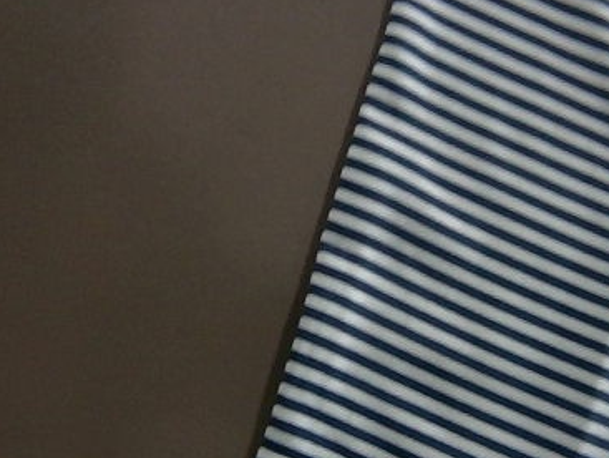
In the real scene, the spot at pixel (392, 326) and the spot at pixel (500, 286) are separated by 3.3 centimeters, point to point.
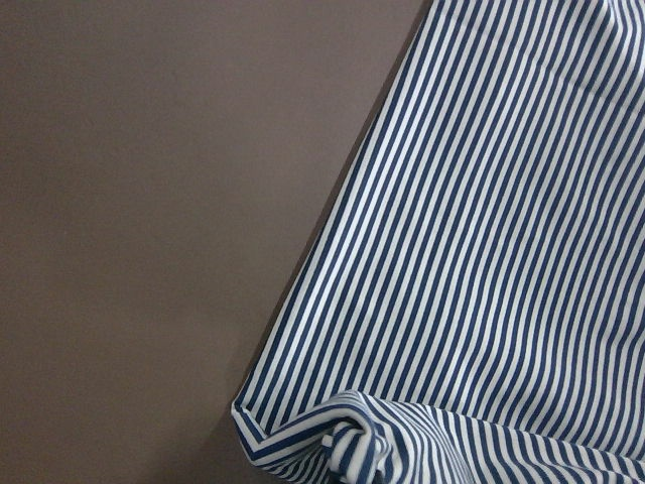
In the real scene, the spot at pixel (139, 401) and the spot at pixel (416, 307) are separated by 14.3 centimeters, point to point.
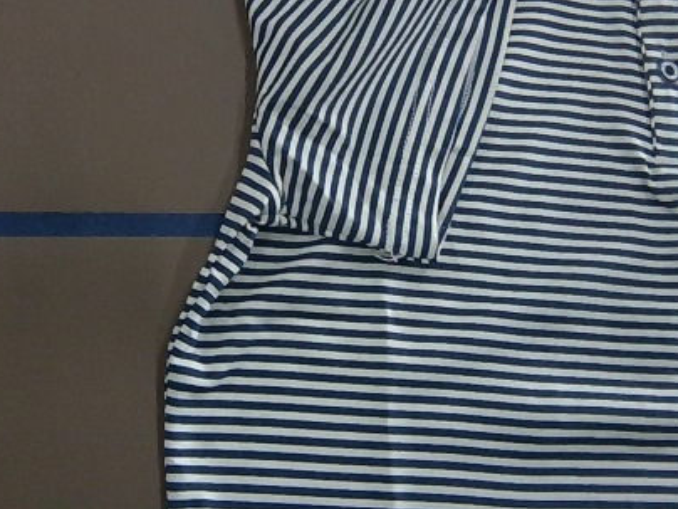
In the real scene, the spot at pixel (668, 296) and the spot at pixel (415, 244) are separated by 11.4 centimeters, point to point.
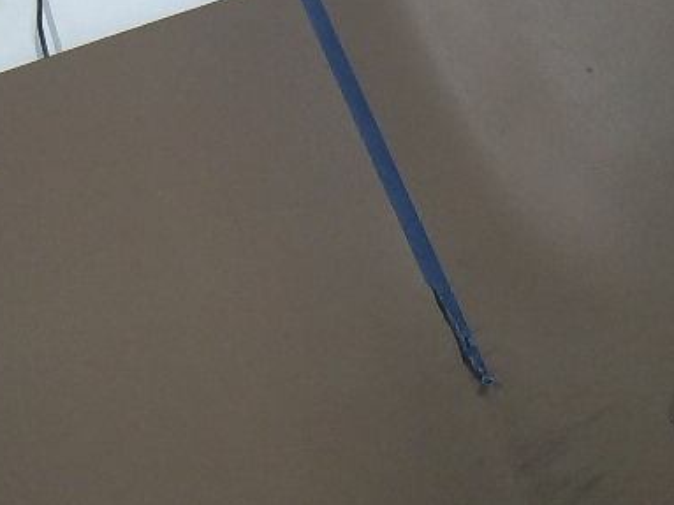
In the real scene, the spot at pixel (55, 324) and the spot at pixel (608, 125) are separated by 30.1 centimeters, point to point.
